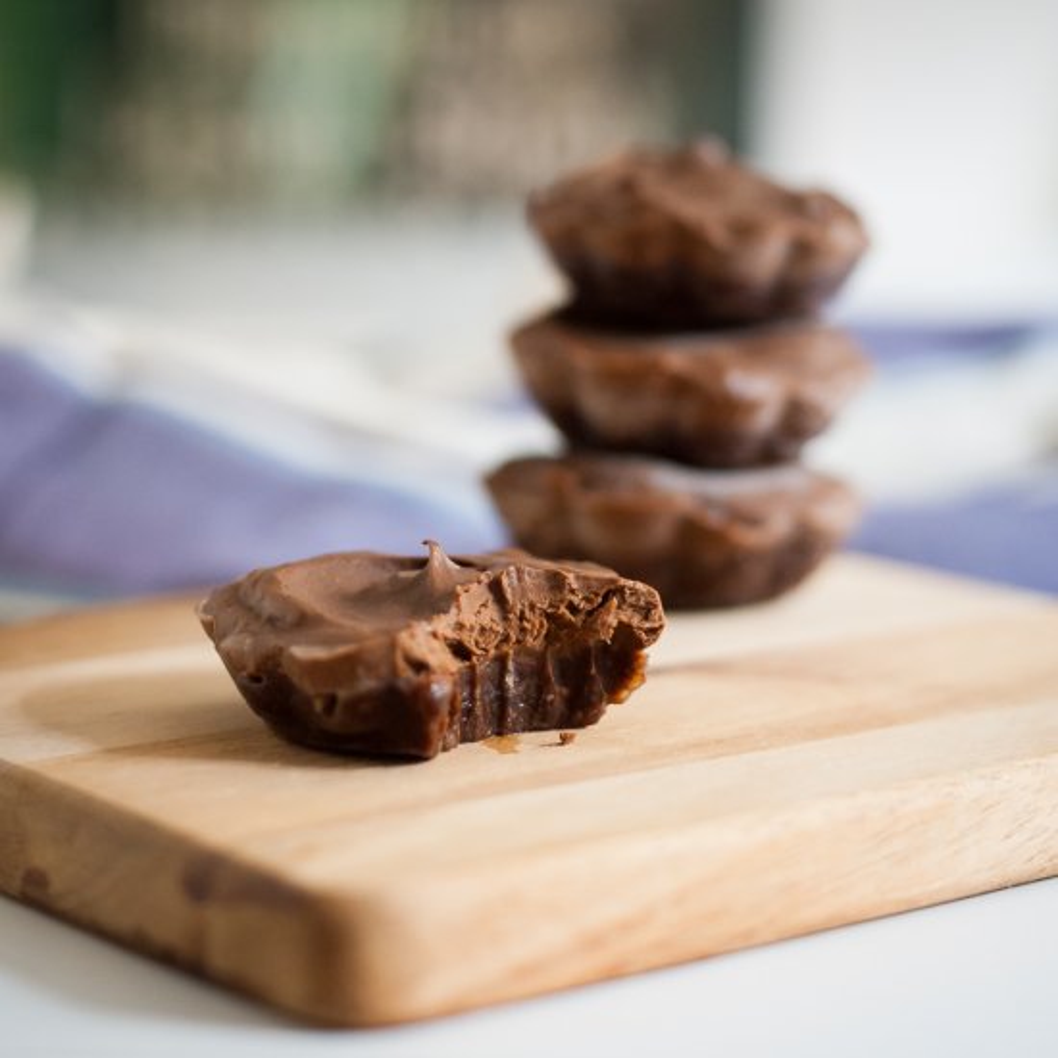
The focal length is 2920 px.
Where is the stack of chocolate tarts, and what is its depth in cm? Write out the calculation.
Pixel: (689, 377)
Edge pixels: (678, 604), (697, 147)
Size in pixels = √((697 − 678)² + (604 − 147)²) = 457 px
Actual size ≈ 8.0 cm
Distance = focal length × actual size ÷ size in pixels = 2920 × 8.0 ÷ 457 = 51.1 cm
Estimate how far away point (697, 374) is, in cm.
50.0
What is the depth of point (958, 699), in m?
0.447
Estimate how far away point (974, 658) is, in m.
0.479
